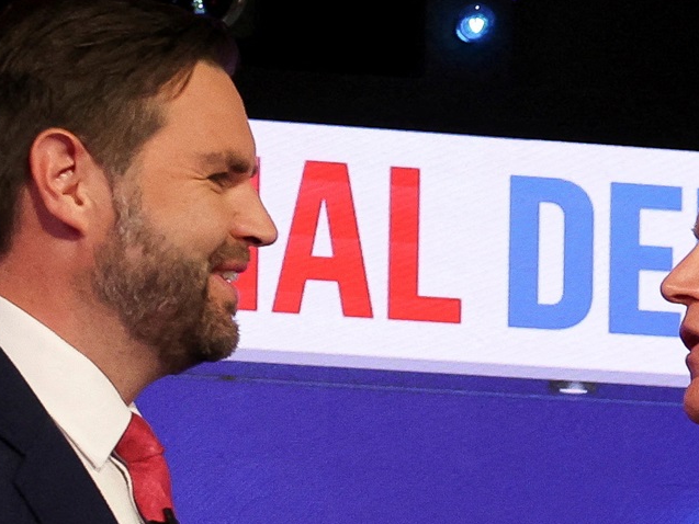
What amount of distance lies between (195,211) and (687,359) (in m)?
0.54

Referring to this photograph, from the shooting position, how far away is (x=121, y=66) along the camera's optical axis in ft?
6.52

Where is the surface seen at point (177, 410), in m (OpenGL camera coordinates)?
(-0.33, -0.29, -3.88)

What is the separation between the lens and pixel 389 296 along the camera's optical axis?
3722 mm

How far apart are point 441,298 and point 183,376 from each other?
51cm

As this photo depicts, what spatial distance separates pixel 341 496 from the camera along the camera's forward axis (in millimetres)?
3927

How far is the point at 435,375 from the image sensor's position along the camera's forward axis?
12.5ft

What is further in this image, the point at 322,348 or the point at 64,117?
the point at 322,348

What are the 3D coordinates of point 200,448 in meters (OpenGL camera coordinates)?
(-0.29, -0.36, -3.89)

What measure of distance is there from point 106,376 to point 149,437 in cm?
8

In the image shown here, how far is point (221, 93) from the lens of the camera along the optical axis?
2062mm

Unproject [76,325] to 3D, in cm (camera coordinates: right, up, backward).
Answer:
(-26, -6, -192)

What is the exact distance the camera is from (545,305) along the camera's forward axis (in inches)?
149

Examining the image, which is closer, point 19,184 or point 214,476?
point 19,184

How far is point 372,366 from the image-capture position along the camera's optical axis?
3706mm

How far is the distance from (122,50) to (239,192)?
19 centimetres

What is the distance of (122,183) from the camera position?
1.95m

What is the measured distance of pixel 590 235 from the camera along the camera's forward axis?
382 cm

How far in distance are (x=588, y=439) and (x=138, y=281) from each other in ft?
7.34

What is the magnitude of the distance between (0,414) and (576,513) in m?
2.40

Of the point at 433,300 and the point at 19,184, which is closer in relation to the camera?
the point at 19,184
